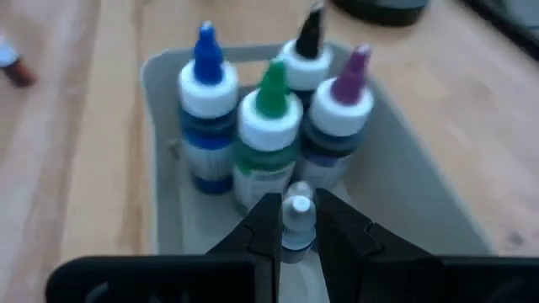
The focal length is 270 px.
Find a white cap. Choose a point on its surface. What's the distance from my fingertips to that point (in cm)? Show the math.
Where the fingertips would meet: pixel (297, 198), depth: about 10.9 cm
White cap: pixel (339, 119), depth: about 12.3 cm
Ahead = object depth - fingertip depth = 12.3 - 10.9 = 1.4 cm
Right of the fingertips: about 2.0 cm
Down from the fingertips: about -3.4 cm
Straight-line distance = sqrt(ahead^2 + right^2 + down^2) = sqrt(1.4^2 + 2.0^2 + (-3.4)^2) = 4.2 cm
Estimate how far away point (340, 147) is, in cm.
13.5
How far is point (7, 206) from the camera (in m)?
0.180
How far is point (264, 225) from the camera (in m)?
0.073
